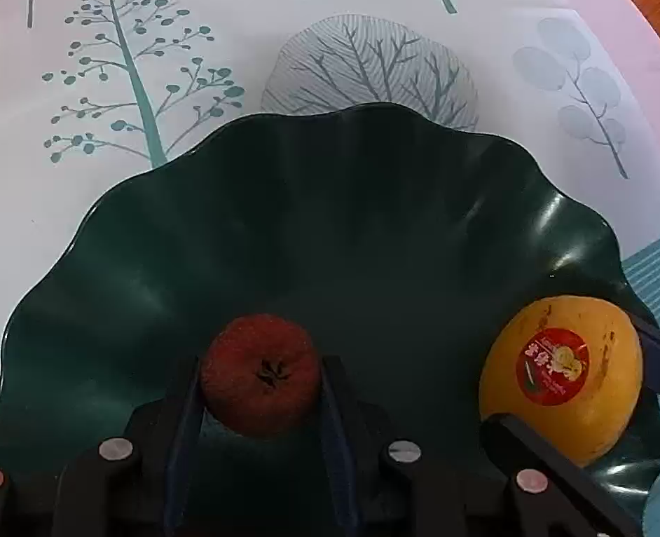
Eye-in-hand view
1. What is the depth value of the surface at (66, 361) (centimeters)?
10.6cm
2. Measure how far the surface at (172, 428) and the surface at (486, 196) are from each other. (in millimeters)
120mm
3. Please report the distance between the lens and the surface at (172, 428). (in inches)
3.3in
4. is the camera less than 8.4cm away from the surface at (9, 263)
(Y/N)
N
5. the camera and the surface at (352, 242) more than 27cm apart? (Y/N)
N
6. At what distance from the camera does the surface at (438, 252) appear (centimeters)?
14.2cm
